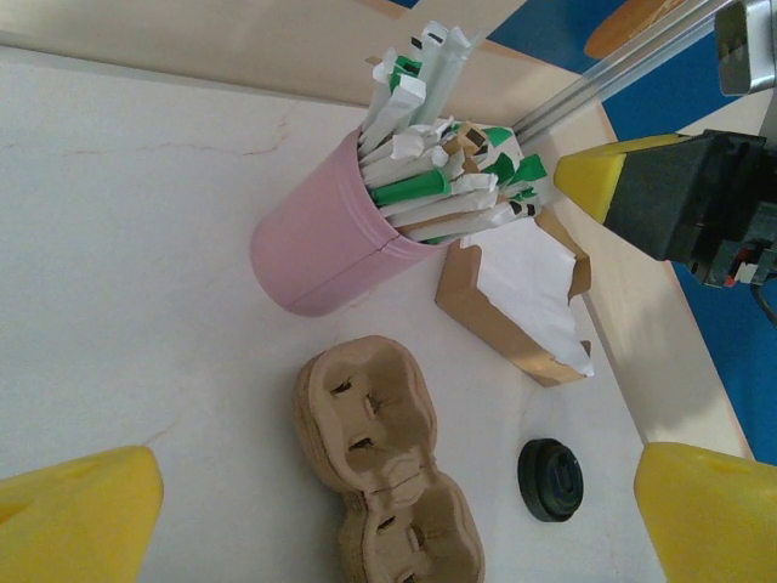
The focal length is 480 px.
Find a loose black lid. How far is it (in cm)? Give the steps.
Position in the image: (549, 480)
Edges: (550, 439), (550, 521)
Size in pixels = 521 − 439 = 82 px
Real size ≈ 8.6 cm
Depth = focal length × real size / size in pixels = 480 × 8.6 / 82 = 50.3 cm
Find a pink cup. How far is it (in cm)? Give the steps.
Position in the image: (322, 243)
Edges: (295, 188), (369, 290)
Size in pixels = √((369 − 295)² + (290 − 188)²) = 126 px
Real size ≈ 9.5 cm
Depth = focal length × real size / size in pixels = 480 × 9.5 / 126 = 36.2 cm
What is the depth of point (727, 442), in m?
0.678
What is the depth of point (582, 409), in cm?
65.0
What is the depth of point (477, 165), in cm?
24.3
